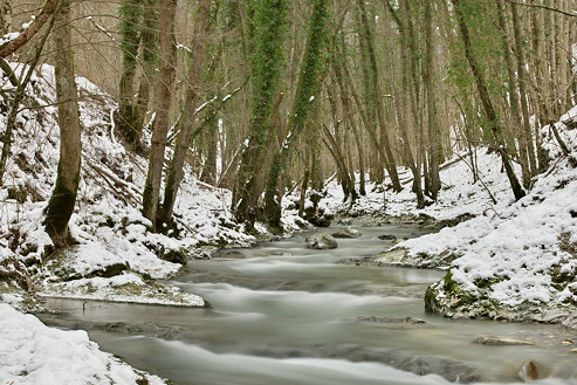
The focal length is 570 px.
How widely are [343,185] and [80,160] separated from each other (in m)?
20.8

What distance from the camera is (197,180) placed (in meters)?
18.2

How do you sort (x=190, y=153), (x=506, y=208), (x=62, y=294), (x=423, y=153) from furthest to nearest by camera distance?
1. (x=423, y=153)
2. (x=190, y=153)
3. (x=506, y=208)
4. (x=62, y=294)

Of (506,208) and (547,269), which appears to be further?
(506,208)

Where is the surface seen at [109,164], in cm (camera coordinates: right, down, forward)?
(-424, -67, 1364)

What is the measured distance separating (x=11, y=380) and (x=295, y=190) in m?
31.3

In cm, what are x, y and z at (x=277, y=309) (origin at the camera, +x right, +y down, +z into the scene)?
(-16, 174, 863)

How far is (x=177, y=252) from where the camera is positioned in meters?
11.5

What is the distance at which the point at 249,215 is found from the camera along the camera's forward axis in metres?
16.6

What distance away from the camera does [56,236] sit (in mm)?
8926

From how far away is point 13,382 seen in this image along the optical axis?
3687 millimetres

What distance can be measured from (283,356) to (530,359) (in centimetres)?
253

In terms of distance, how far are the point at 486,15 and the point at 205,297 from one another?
996cm

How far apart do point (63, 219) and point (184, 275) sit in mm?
2423

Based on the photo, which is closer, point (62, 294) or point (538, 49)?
point (62, 294)

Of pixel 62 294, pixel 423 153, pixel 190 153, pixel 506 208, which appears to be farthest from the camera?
pixel 423 153

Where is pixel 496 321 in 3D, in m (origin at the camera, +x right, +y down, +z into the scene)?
(2.55, 1.58, 7.06)

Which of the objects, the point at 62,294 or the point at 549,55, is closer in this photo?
the point at 62,294

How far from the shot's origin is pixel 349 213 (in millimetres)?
26700

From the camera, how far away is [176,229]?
13282mm

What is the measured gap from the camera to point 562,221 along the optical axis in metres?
7.92

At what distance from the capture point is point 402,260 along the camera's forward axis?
11.7 m

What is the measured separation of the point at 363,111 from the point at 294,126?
9.09 meters
